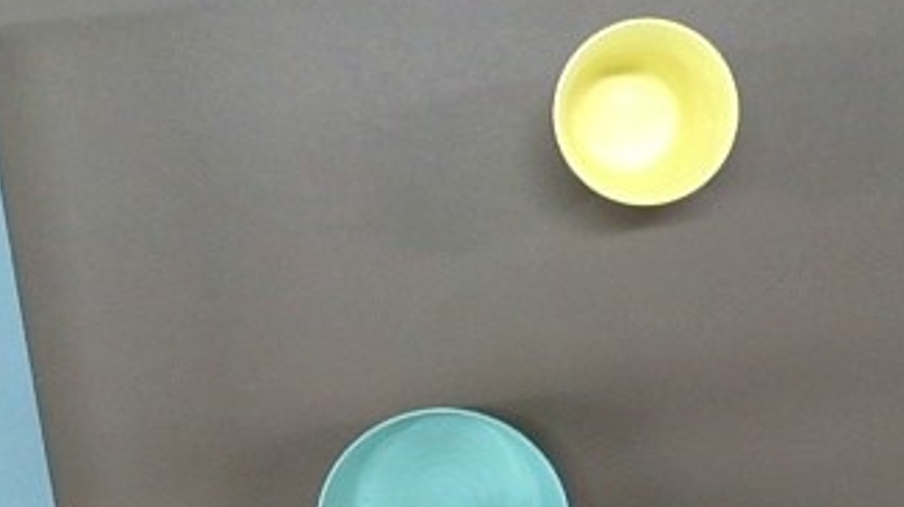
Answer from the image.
I'm curious, is the yellow cup wider than 6.8 centimeters?
a: Yes b: No
=> a
State which way the yellow cup must move sideways for it to be horizontally centred in the photo.
a: right b: left
=> b
